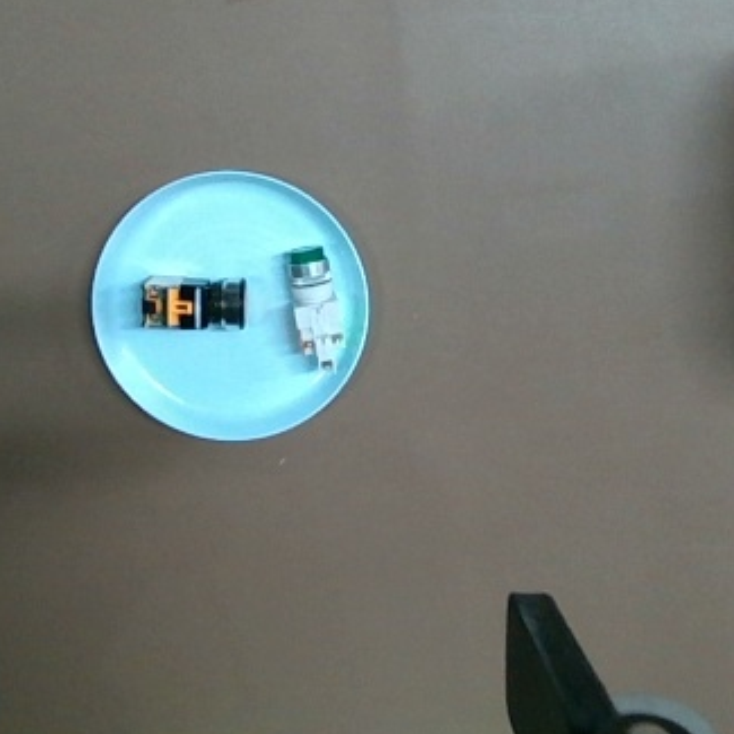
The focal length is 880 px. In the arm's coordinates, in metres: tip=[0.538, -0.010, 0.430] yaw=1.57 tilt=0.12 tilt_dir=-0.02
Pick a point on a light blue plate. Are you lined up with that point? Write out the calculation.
Light blue plate: pixel (224, 224)
Going straight down, the gripper lands at: (296, 243)
Error right in the image ≈ -0.048 m
Error up in the image ≈ 0.013 m
Image right, in the arm's axes = (cos(yaw), sin(yaw)) = (cos(1.57), sin(1.57)) = (0.001, 1.000)
Image up, in the arm's axes = (-sin(yaw), cos(yaw)) = (-1.000, 0.001)
Move = error right × image right + error up × image up = -0.048 × (0.001, 1.000) + 0.013 × (-1.000, 0.001) = (-0.013, -0.048) m
Goal = tip + move = (0.538, -0.010) + (-0.013, -0.048) = (0.525, -0.058) m
Length of the move = √((-0.013)² + (-0.048)²) = 0.050 m
Lined up (within 0.02 m)? 0.050 ≥ 0.02, so no
